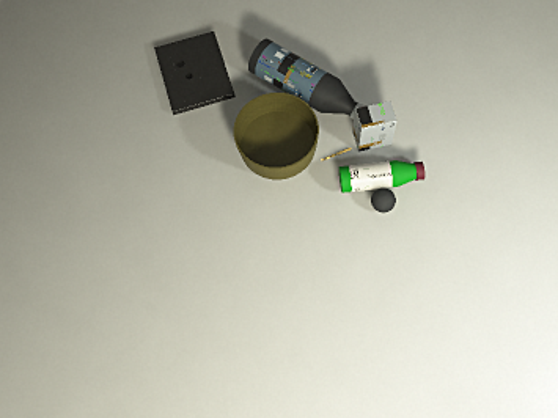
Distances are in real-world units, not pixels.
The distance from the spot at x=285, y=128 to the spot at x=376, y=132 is 0.164 metres.
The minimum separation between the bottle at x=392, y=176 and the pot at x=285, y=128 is 0.047 metres.
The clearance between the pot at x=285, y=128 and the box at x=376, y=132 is 0.060 metres.
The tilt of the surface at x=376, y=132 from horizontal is 89 degrees.
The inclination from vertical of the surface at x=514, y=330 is 90 degrees.
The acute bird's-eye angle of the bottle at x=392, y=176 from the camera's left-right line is 6 degrees.
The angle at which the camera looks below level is 70 degrees.
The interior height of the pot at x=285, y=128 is 0.053 metres.
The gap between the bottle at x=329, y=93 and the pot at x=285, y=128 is 0.011 metres.
